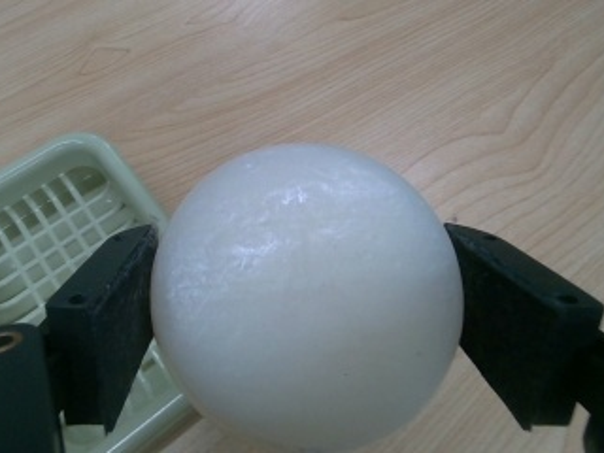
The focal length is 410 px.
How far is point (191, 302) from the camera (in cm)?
7.4
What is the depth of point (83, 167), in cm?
17.9
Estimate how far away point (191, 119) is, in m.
0.216
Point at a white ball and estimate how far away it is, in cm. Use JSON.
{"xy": [308, 293], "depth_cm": 7.0}
